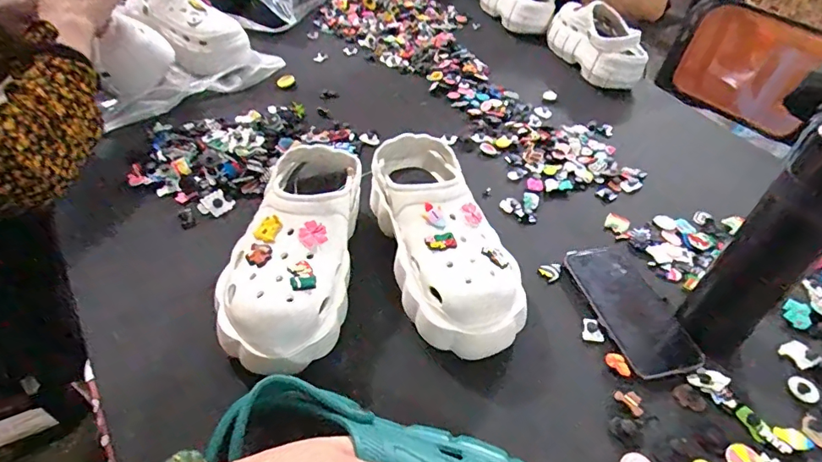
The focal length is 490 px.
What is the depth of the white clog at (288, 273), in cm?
48.7
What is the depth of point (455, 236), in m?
0.468
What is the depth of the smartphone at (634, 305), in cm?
51.9
